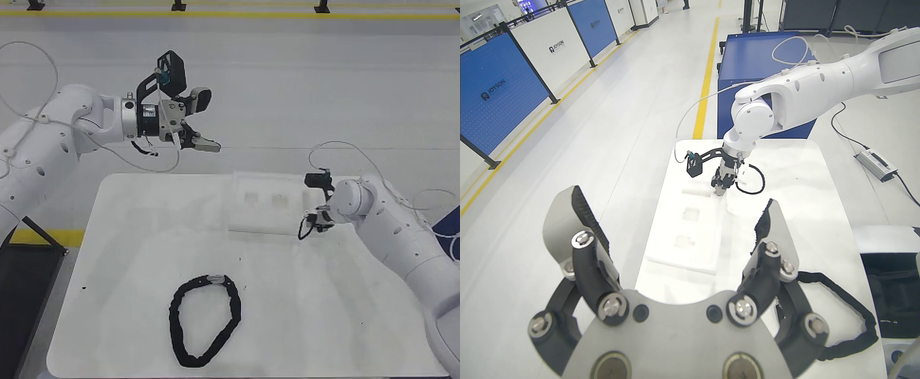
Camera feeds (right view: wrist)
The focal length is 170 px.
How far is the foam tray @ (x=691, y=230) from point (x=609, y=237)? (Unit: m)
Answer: ~0.925 m
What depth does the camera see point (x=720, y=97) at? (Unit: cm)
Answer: 69.8 cm from the camera.
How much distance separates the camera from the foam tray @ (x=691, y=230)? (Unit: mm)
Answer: Its depth is about 513 mm.
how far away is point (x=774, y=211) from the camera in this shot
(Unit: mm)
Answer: Estimated at 109 mm.
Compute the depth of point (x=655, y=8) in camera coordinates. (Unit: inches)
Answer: Somewhere near 190.7 in.
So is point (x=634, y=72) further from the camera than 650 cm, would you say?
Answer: Nope
